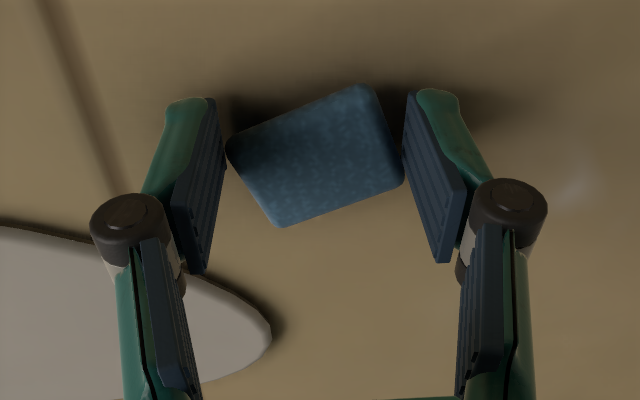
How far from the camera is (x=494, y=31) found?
0.438 ft

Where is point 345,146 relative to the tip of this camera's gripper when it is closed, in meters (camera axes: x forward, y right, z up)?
(0.003, 0.009, 0.003)

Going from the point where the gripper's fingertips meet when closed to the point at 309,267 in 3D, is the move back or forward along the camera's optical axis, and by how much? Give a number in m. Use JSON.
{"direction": "forward", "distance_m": 0.059}

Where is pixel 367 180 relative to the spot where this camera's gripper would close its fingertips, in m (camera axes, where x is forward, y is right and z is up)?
(0.012, 0.016, -0.007)

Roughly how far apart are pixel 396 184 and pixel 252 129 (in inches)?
1.83

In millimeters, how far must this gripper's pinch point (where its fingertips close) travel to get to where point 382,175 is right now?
24

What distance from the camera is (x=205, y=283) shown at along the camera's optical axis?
0.626 feet

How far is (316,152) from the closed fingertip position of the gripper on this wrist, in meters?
0.005

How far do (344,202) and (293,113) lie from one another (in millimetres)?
34

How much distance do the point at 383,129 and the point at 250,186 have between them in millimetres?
43

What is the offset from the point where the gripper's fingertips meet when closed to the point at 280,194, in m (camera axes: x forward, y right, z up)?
(0.014, -0.011, -0.011)

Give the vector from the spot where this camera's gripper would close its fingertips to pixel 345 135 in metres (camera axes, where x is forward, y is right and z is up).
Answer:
(0.001, 0.009, 0.005)

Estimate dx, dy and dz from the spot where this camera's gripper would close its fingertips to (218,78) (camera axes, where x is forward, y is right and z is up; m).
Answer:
(0.003, -0.027, 0.022)

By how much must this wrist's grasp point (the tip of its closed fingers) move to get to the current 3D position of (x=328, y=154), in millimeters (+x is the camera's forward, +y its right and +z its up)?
(5, 4, 1)

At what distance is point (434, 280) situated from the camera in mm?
204

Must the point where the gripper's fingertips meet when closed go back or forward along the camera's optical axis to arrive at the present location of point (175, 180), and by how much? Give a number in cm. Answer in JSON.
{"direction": "back", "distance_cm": 2.6}

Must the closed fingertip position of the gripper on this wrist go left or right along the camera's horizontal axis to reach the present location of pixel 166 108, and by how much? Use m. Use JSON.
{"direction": "left", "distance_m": 0.040}

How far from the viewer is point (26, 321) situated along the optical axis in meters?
0.20

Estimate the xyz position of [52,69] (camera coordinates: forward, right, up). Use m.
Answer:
(0.134, -0.073, 0.036)

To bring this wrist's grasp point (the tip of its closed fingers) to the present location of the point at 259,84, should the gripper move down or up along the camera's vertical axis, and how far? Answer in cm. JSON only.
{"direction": "up", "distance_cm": 2.1}
